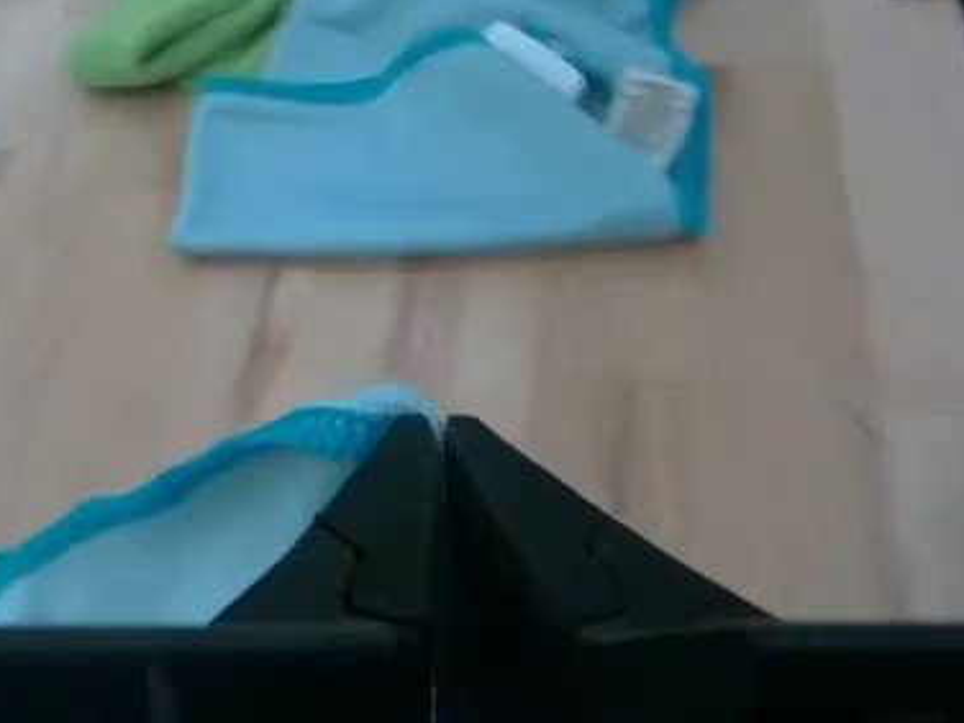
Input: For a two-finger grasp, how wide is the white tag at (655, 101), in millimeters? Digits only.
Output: 27
